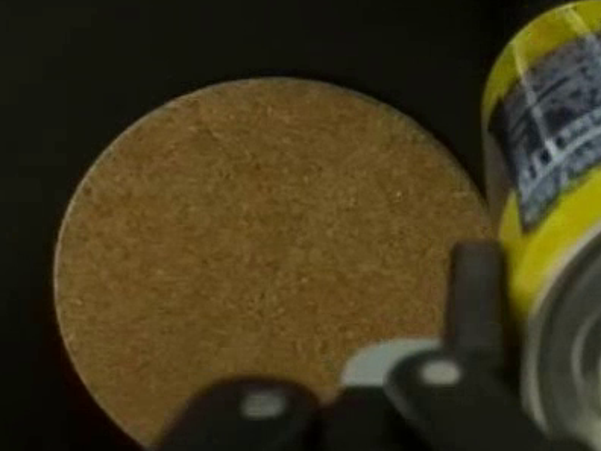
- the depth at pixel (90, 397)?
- 50.0 centimeters
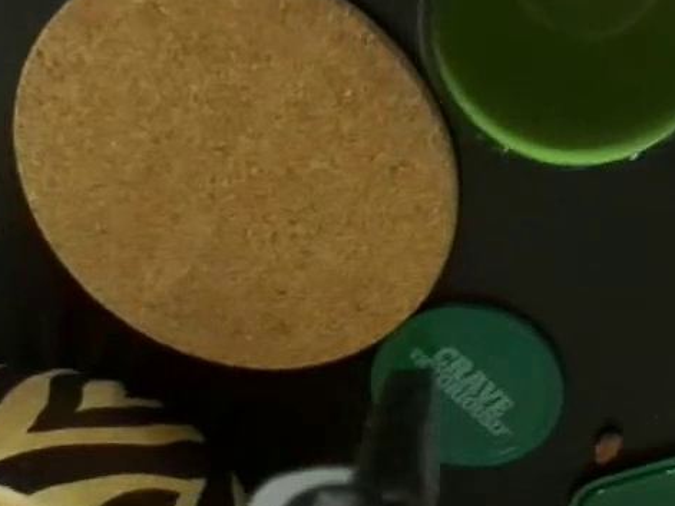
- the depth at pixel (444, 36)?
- 29.8 centimeters
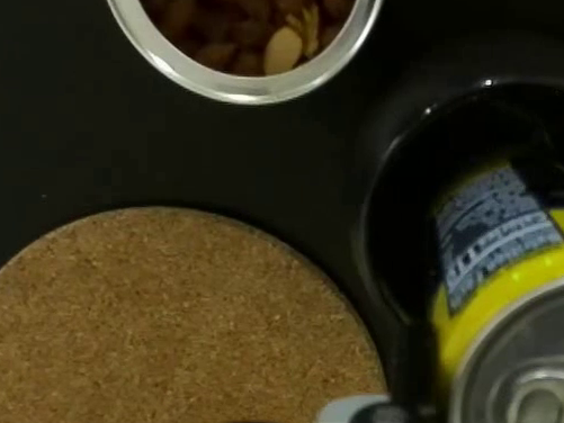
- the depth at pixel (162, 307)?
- 35.2 centimeters
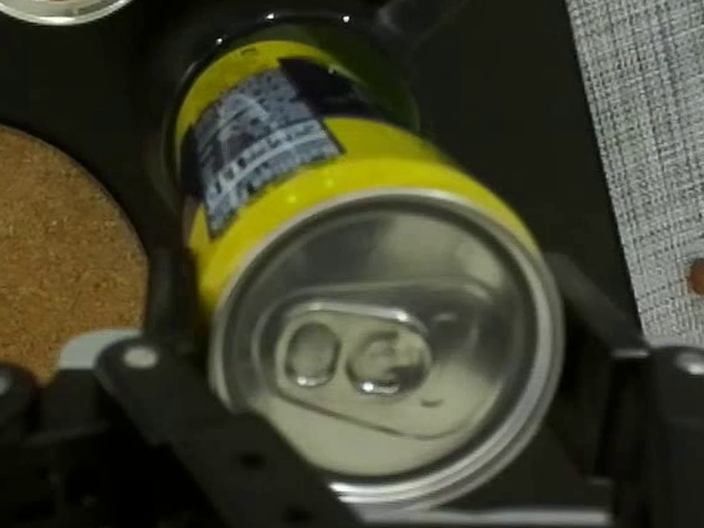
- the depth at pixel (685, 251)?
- 48.0 centimeters
